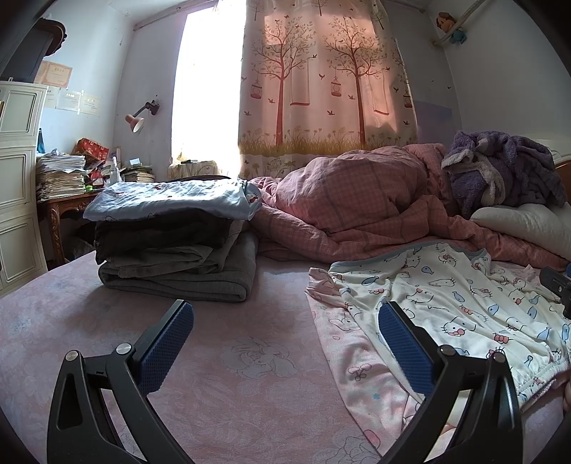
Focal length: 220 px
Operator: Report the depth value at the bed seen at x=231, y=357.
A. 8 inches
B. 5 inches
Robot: A
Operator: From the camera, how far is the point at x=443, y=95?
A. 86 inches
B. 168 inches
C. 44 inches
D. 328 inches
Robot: C
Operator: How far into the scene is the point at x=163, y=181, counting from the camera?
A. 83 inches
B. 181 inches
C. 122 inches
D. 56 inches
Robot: D
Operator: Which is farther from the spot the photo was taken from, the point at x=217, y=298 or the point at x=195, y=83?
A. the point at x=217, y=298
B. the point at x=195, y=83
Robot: B
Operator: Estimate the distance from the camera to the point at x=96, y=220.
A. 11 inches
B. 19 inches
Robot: A
